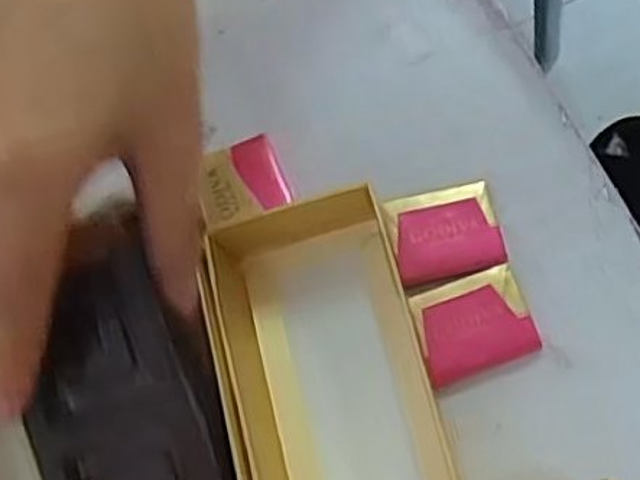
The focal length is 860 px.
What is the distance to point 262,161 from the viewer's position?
317 millimetres

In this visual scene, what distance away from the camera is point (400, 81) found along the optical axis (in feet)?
1.069

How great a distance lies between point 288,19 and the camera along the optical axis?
34.3cm

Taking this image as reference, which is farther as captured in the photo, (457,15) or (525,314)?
(457,15)

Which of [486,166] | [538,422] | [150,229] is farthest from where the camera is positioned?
[486,166]

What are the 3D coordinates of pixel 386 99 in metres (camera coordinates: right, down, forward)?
(0.026, -0.052, 0.324)

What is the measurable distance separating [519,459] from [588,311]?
5.6 cm

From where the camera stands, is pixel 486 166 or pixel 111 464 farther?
pixel 486 166

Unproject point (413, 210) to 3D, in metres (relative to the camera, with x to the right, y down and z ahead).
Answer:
(0.033, -0.010, 0.298)

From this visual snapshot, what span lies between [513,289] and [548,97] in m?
0.079

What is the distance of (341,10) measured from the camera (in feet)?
1.121

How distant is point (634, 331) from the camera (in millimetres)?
278

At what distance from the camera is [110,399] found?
250mm

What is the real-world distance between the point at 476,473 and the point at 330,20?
7.14 inches

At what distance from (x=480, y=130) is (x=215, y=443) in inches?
5.84

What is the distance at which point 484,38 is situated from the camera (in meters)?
0.328

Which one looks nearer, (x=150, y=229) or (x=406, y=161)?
(x=150, y=229)

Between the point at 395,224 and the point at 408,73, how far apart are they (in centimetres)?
6.5

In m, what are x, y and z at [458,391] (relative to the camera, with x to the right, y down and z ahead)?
(0.046, 0.050, 0.279)

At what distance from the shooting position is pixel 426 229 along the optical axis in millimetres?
296

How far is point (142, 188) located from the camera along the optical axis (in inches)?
9.48

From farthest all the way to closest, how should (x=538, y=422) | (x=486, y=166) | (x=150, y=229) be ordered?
(x=486, y=166), (x=538, y=422), (x=150, y=229)
